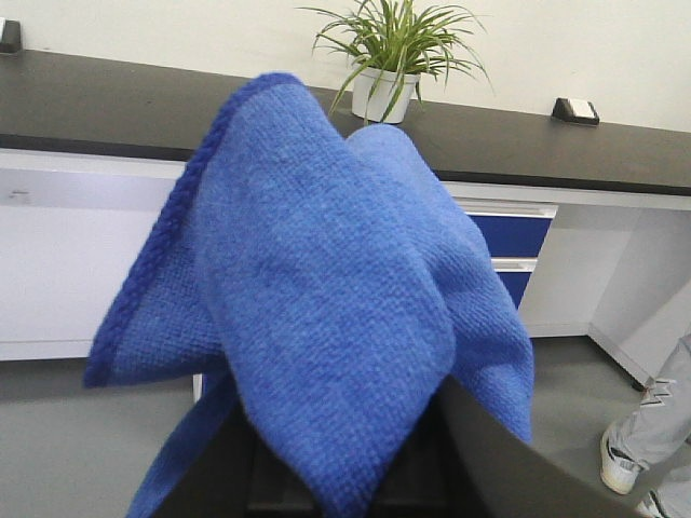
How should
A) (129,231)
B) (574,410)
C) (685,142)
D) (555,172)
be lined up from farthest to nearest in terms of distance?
(685,142) > (574,410) > (129,231) > (555,172)

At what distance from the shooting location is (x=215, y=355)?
0.358ft

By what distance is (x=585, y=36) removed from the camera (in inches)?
73.15

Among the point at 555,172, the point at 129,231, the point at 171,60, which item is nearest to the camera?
the point at 555,172

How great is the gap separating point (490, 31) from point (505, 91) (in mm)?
223

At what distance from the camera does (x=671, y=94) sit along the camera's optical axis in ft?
6.89

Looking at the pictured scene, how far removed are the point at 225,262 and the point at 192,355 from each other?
2.6cm

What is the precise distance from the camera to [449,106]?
1.77 meters

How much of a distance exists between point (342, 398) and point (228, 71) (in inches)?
65.32

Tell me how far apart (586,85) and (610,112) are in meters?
0.18

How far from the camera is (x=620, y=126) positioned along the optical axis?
6.698 feet

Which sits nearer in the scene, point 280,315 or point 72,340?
point 280,315

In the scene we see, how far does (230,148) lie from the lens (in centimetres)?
10.6

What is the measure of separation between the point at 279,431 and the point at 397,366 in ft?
0.07

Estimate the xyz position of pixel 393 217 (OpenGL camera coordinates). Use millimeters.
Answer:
(9, 4, -96)

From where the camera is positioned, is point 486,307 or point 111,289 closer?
point 486,307

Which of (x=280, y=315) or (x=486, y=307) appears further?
(x=486, y=307)

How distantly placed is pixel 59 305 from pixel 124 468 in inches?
18.09

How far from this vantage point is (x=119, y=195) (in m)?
1.31

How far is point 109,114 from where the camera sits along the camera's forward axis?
103.0cm

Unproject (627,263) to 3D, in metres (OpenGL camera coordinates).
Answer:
(1.019, -0.083, -1.933)

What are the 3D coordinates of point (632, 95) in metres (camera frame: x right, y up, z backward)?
(1.096, 0.554, -2.050)

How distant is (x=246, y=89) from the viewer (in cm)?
10.9
